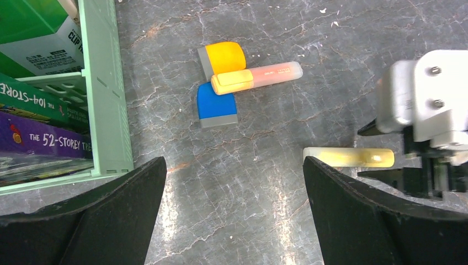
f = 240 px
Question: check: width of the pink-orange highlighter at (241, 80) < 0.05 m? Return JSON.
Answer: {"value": true}

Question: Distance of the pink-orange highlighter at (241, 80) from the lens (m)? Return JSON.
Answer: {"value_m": 0.264}

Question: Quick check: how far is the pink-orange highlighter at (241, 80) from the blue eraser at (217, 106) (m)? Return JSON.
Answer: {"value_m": 0.039}

